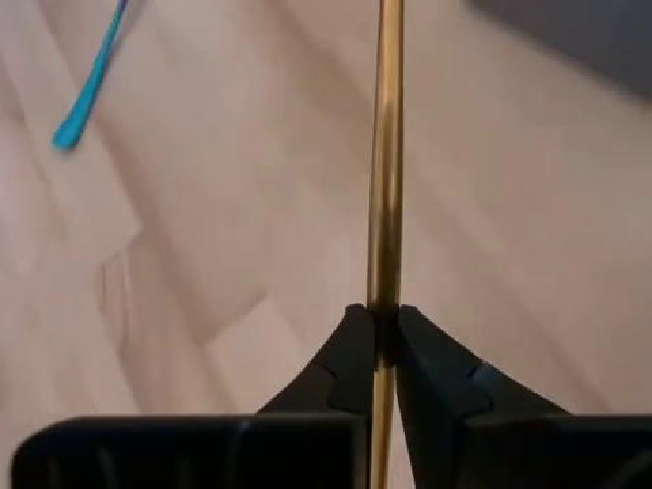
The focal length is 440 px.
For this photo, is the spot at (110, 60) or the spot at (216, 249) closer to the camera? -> The spot at (216, 249).
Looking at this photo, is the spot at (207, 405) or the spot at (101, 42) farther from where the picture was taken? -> The spot at (101, 42).
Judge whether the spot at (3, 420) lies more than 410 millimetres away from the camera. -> No.
